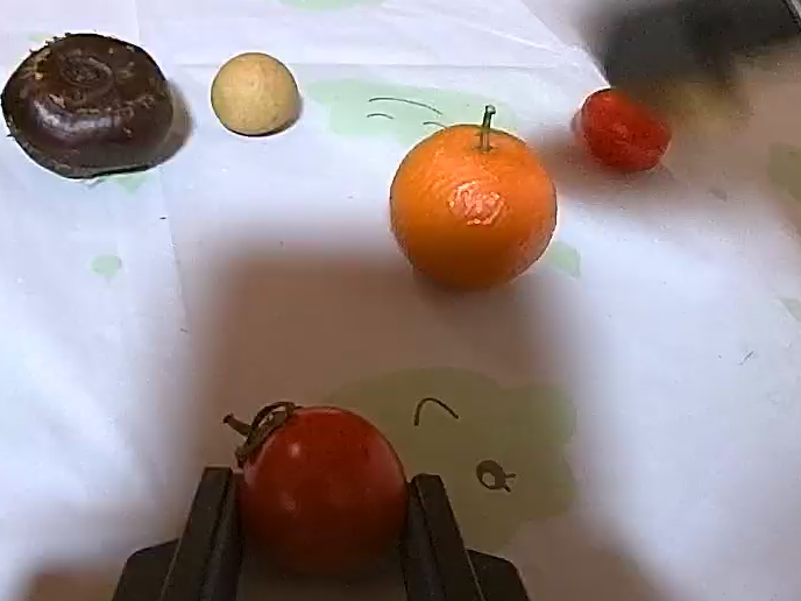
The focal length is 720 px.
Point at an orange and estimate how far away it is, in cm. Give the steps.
Location: (468, 200)
Opposite edges: (400, 247), (542, 166)
Size in the image = sqrt((542 - 400)**2 + (247 - 166)**2) = 163 px
Real size ~ 3.8 cm
Distance from the camera = focal length * real size / size in the image = 720 * 3.8 / 163 = 16.8 cm
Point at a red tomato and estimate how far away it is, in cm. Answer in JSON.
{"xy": [623, 132], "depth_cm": 21.1}
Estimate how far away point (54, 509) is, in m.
0.120
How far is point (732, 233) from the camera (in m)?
0.208
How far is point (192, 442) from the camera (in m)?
0.135
